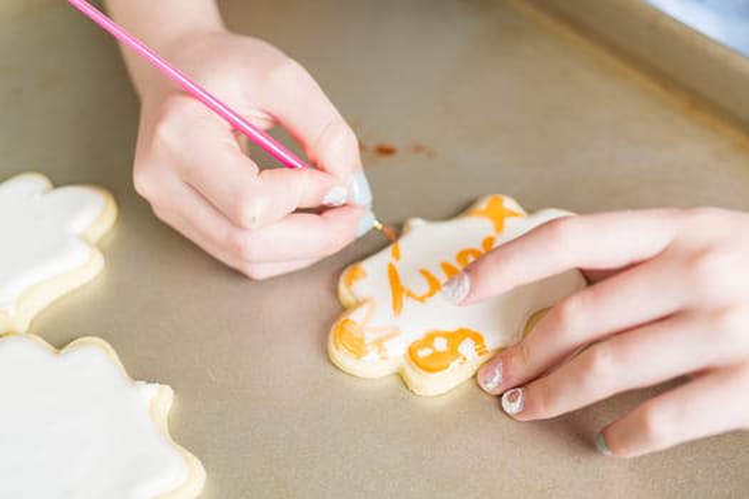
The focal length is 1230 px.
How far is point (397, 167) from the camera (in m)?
0.43
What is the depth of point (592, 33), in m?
0.47
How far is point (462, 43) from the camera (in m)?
0.48
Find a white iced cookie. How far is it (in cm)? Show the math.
Position in the image: (420, 310)
Opposite edges: (334, 361), (565, 213)
Span in pixels = √((565 − 334)² + (361 − 213)²) = 274 px
Physical span ≈ 8.5 cm
Depth = focal length × physical span ÷ span in pixels = 1230 × 8.5 ÷ 274 = 38.2 cm
